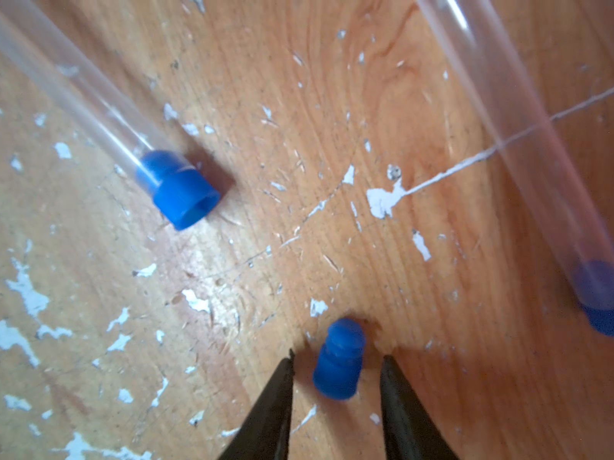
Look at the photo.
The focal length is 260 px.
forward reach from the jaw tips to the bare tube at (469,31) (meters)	0.035
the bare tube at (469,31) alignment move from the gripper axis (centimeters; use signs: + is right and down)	[+4.1, -10.2]
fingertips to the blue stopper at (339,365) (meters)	0.012
